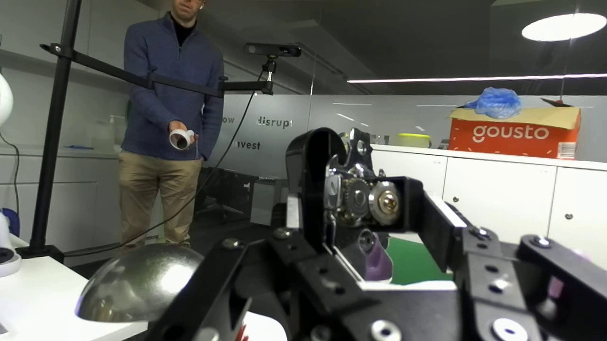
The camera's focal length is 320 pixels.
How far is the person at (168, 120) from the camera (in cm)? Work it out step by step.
Actual size ≈ 51.7 cm
Edge pixels: (127, 119), (221, 123)
Apparent size = √((221 - 127)² + (123 - 119)²) = 94 px
Distance = focal length × actual size / apparent size = 320 × 51.7 / 94 = 176.0 cm
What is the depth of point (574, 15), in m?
2.589
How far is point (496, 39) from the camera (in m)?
3.246
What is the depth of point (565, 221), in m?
1.252
